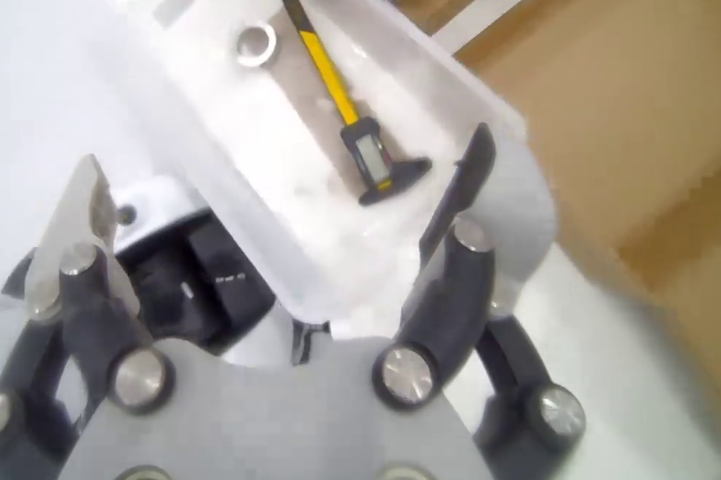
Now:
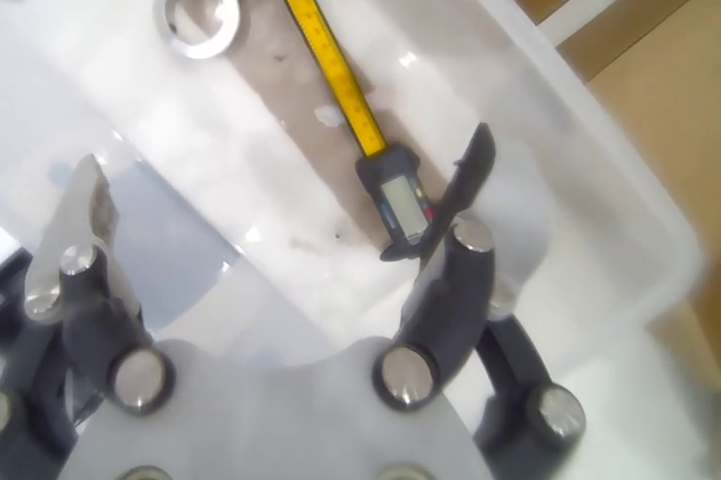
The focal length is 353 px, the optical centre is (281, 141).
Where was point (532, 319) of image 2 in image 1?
hidden
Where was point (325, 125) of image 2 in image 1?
[322, 108]
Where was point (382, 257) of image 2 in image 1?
[360, 202]
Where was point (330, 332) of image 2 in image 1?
[323, 266]
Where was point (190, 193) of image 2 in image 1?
[234, 153]
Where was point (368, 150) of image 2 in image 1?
[348, 122]
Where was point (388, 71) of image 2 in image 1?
[363, 78]
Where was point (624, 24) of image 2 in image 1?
[486, 34]
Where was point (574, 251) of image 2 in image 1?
hidden
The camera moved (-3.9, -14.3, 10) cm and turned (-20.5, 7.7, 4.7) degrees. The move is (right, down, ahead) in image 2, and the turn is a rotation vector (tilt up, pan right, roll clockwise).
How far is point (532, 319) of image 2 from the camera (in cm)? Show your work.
In image 1: hidden, so can't triangulate
Depth by eye: about 23.9 cm
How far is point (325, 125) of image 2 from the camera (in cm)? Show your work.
In image 1: (322, 108)
Lens distortion: small
With the camera's turn undone = (322, 108) rotated by (20.5, -7.7, -4.7) degrees = (267, -31)
Parallax in y = -31 - 125 = -156 px
Pixels from centre = -31 - 141 = -172 px
Depth = (focal length * move down - pixels from centre * move ahead) / parallax = (353 * (-14.3) - (-172) * 10) / (-156) = (-5047.9 - (-1720)) / (-156) = -3327.9 / (-156) = 21.3 cm
